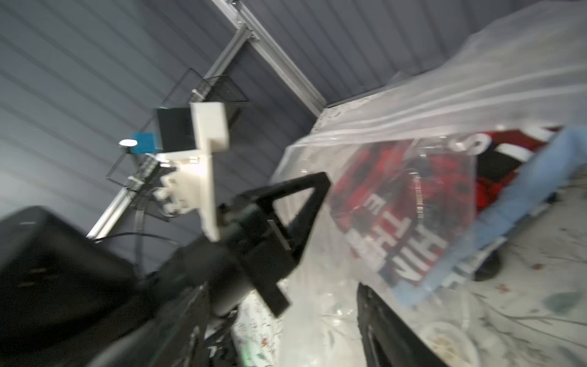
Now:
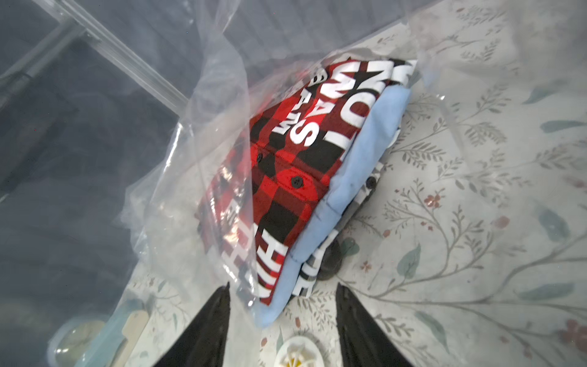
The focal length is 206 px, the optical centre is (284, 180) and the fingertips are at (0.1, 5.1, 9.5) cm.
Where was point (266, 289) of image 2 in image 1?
[418, 273]
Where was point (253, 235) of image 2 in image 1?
[405, 227]
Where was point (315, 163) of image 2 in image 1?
[484, 172]
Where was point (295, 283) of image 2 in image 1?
[446, 275]
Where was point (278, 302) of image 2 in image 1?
[426, 288]
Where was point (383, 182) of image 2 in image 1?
[548, 216]
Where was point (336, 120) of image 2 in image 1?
[514, 134]
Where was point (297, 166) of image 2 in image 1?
[462, 174]
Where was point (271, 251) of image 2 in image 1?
[428, 243]
